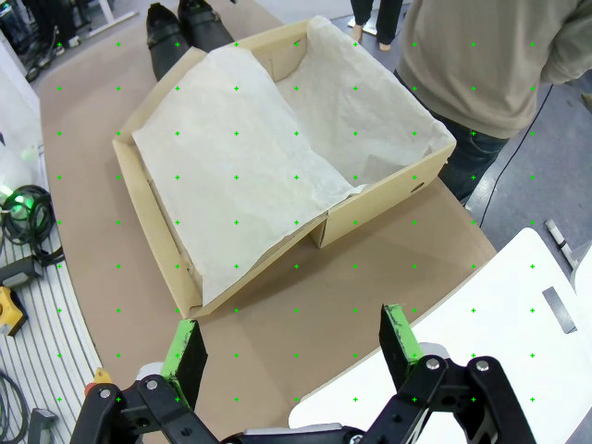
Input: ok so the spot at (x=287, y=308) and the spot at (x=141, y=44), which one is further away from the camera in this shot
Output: spot at (x=141, y=44)
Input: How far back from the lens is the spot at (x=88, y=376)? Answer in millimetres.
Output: 531
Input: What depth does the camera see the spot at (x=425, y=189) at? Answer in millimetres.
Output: 472
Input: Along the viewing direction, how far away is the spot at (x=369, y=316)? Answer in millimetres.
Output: 413
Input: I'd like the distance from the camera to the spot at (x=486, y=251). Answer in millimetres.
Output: 420
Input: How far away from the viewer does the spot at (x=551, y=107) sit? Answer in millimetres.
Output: 1269
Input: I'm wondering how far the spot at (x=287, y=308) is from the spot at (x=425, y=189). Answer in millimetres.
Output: 264
